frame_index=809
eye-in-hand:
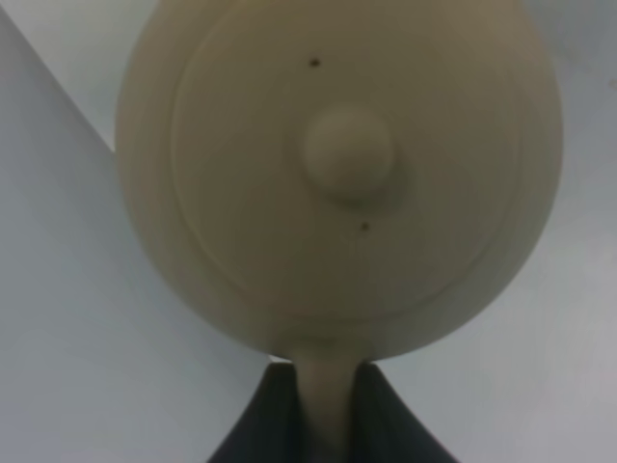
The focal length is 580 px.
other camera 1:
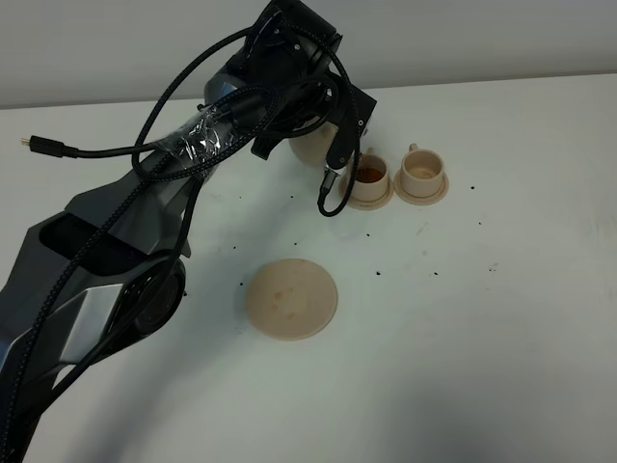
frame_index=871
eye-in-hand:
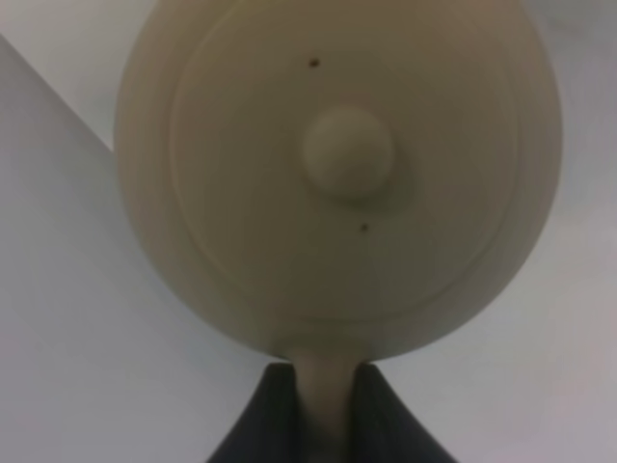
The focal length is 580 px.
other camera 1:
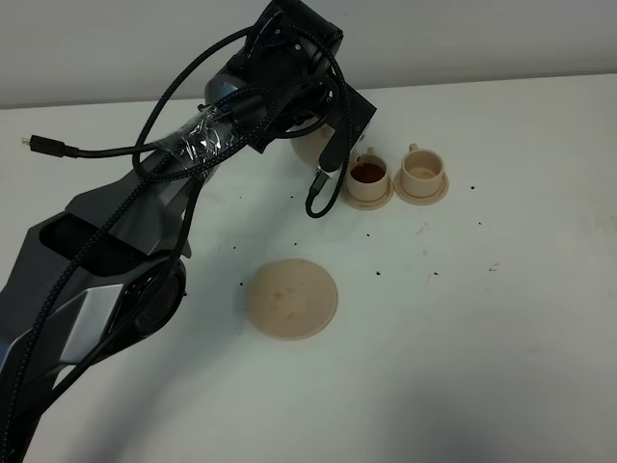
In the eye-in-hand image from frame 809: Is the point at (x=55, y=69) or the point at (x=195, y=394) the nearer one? It's the point at (x=55, y=69).
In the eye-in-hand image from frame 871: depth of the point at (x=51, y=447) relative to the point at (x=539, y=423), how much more 0.088 m, approximately.
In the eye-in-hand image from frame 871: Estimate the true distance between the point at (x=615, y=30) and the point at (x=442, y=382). Approximately 0.167 m.
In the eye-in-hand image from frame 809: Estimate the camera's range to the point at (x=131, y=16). 0.205 m from the camera.
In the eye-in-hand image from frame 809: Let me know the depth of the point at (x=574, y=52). About 0.157 m.
